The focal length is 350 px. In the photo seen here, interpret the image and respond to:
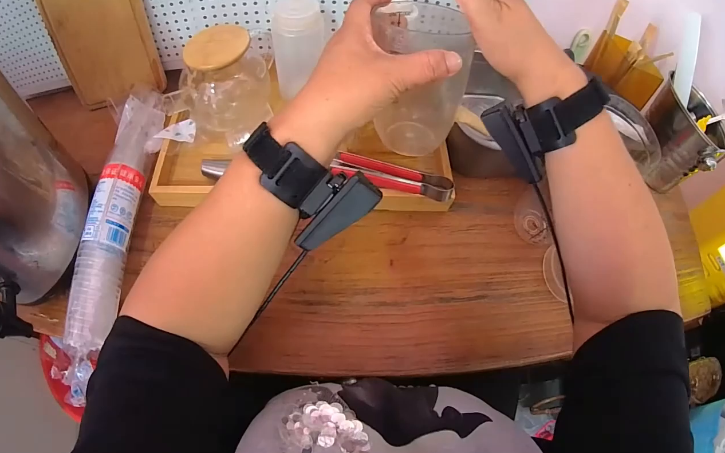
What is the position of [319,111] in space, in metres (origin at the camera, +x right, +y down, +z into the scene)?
(-0.027, -0.073, 0.215)

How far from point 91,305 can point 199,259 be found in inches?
8.47

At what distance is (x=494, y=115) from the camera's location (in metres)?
0.26

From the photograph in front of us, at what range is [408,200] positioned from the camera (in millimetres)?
416

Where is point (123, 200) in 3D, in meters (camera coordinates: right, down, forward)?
(-0.289, -0.028, 0.356)

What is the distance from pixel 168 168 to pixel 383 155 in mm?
287

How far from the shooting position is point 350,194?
25.0 centimetres

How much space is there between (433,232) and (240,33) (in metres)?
0.35

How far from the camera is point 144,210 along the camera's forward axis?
0.39 metres

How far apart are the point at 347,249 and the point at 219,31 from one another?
321 mm

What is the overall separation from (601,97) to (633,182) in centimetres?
6.5

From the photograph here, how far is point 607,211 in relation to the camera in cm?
20.6

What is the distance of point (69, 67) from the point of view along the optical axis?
386 mm

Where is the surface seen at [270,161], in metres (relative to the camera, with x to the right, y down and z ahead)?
(-0.059, -0.041, 0.219)

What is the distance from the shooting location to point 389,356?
1.224 ft

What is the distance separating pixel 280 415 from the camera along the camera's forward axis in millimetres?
220

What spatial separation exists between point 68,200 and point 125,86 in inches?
8.92

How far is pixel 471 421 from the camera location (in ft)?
0.75
